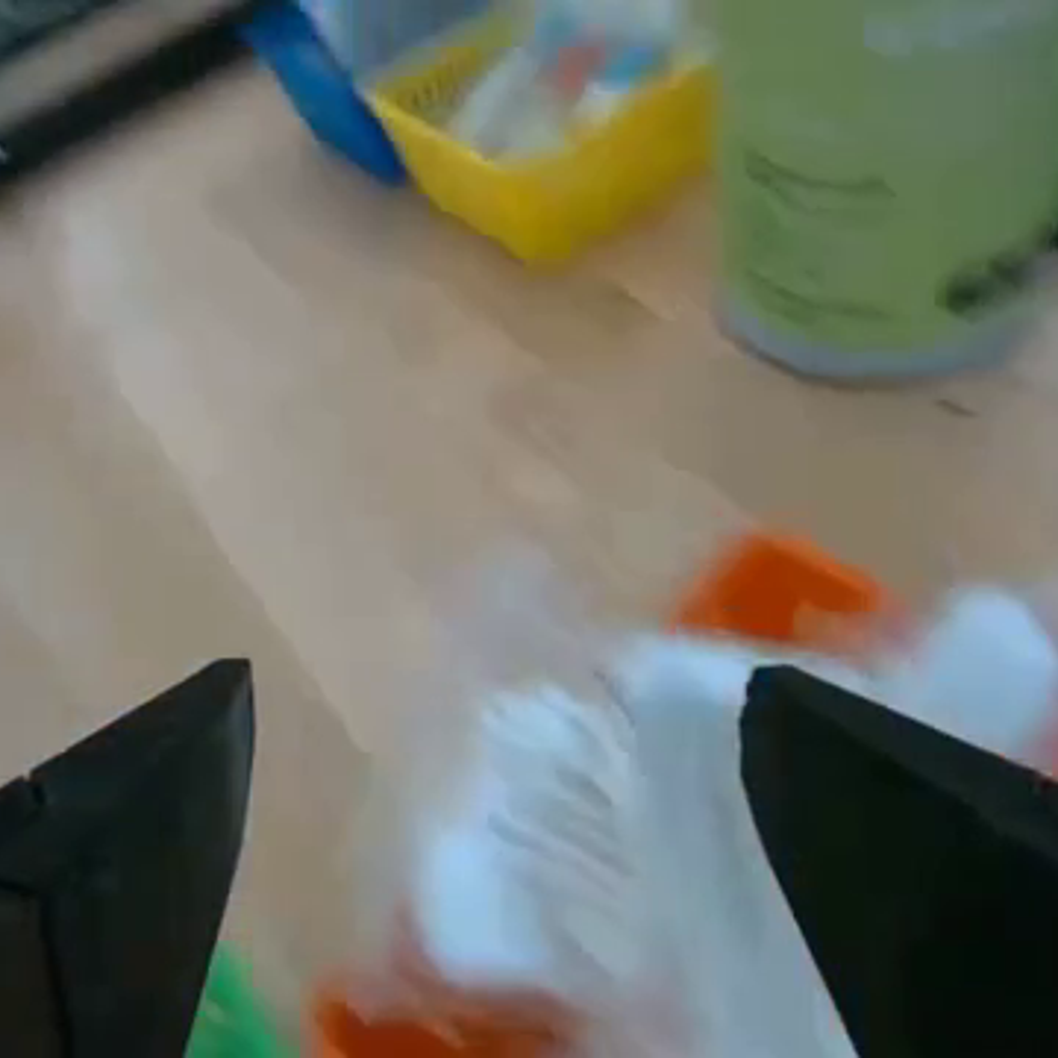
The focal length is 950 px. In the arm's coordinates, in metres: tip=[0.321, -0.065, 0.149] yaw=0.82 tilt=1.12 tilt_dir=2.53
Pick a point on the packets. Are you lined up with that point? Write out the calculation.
Packets: at (633, 768)
Where the gripper would land if it went straight down: (578, 912)
Offset right in the picture: about 0.014 m
Offset up in the picture: about 0.024 m
Picture right, in the arm's axes = (cos(yaw), sin(yaw)) = (cos(0.82), sin(0.82)) = (0.682, 0.731)
Picture up, in the arm's axes = (-sin(yaw), cos(yaw)) = (-0.731, 0.682)
Move = offset right * picture right + offset up * picture up = 0.014 * (0.682, 0.731) + 0.024 * (-0.731, 0.682) = (-0.008, 0.027) m
New position = tip + move = (0.321, -0.065) + (-0.008, 0.027) = (0.313, -0.038) m
Distance to move = sqrt((-0.008)^2 + 0.027^2) = 0.028 m
Lined up (within 0.02 m)? 0.028 >= 0.02, so no
